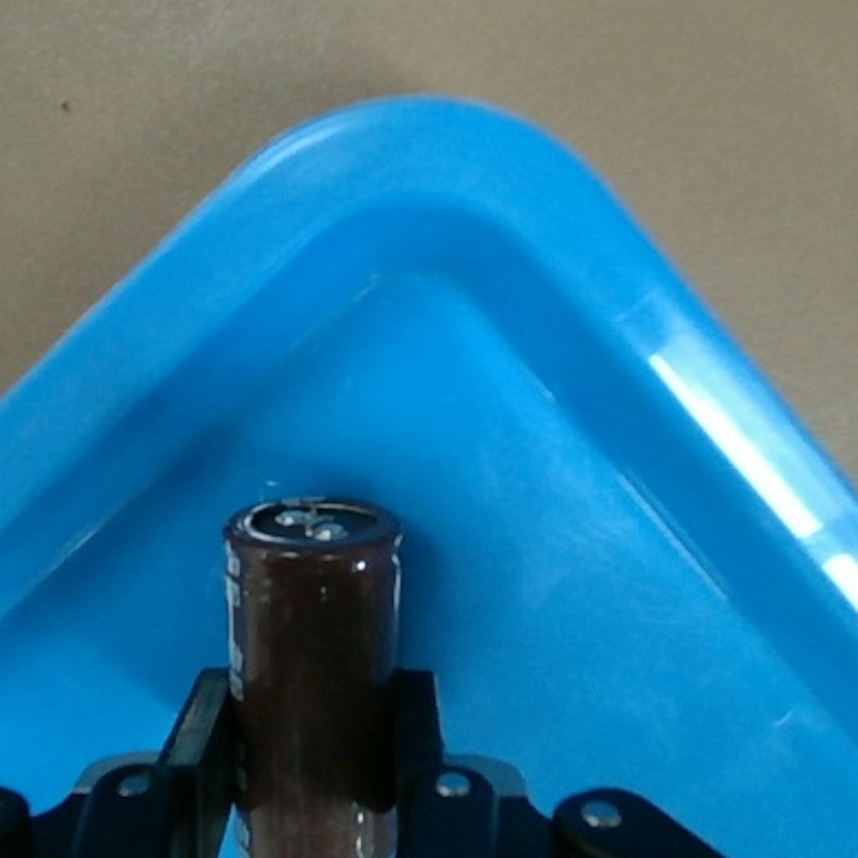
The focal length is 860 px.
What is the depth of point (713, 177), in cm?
14.8
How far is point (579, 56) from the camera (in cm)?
14.5
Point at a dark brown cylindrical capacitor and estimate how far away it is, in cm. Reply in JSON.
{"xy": [313, 562], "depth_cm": 13.1}
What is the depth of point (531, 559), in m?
0.16
